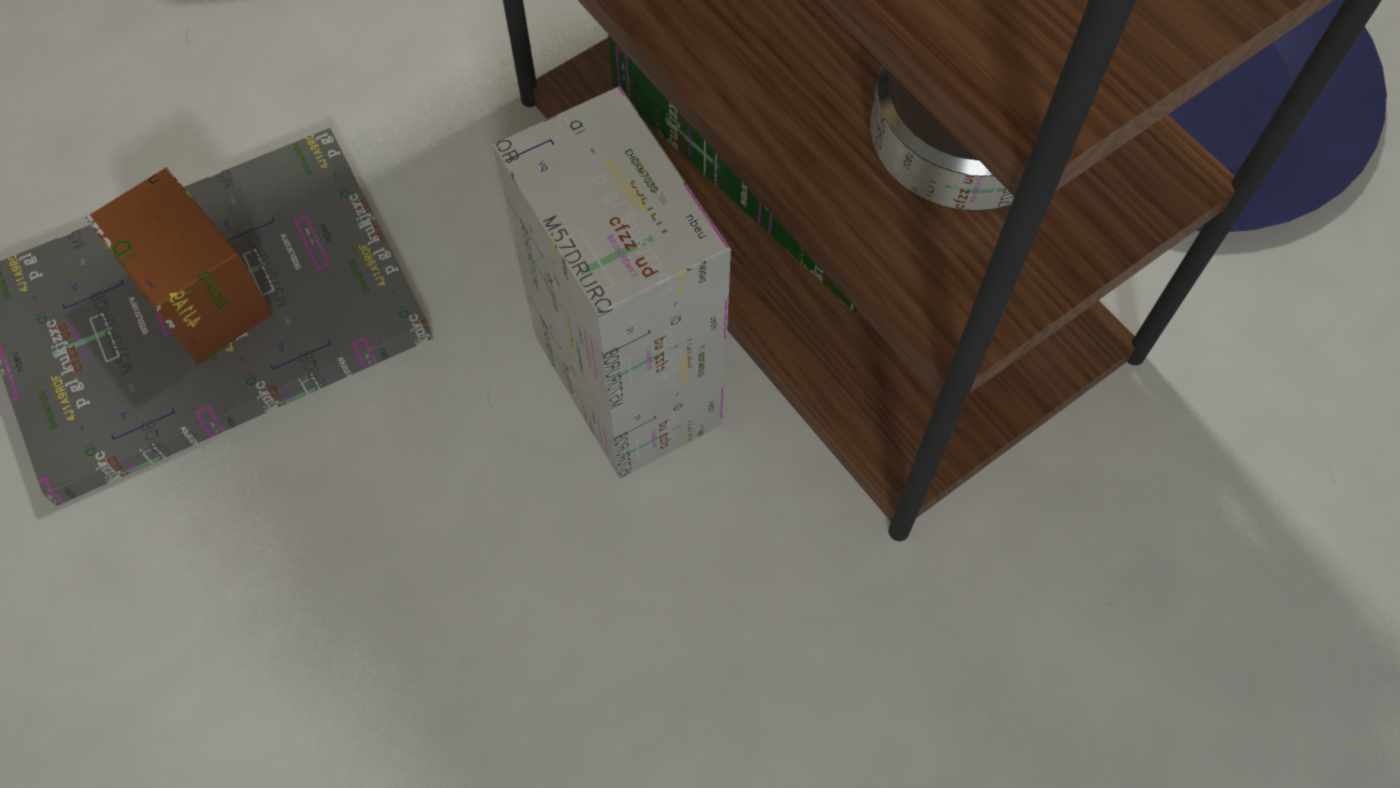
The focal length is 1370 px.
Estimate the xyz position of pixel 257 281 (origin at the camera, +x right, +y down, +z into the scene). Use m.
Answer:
(-0.241, -0.061, 0.750)

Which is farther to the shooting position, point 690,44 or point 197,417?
point 197,417

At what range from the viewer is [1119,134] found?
435 mm

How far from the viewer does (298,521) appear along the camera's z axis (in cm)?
70.9

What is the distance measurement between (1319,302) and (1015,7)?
406 millimetres

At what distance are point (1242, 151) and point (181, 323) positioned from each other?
0.600 metres

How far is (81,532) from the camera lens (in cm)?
70.6

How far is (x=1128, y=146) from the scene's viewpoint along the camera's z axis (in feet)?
2.001

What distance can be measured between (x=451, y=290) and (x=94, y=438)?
20.0 cm

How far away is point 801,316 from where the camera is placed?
744 mm

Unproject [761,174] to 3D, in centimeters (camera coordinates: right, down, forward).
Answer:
(2.7, -9.6, 60.3)

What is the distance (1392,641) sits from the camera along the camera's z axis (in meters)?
0.685

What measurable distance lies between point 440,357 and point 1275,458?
450 mm

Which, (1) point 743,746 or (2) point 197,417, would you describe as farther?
(2) point 197,417

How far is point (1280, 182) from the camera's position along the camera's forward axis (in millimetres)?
787

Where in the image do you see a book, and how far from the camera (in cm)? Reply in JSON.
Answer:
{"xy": [138, 378], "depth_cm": 72.5}

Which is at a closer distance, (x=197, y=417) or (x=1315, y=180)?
(x=197, y=417)

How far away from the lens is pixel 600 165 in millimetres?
587
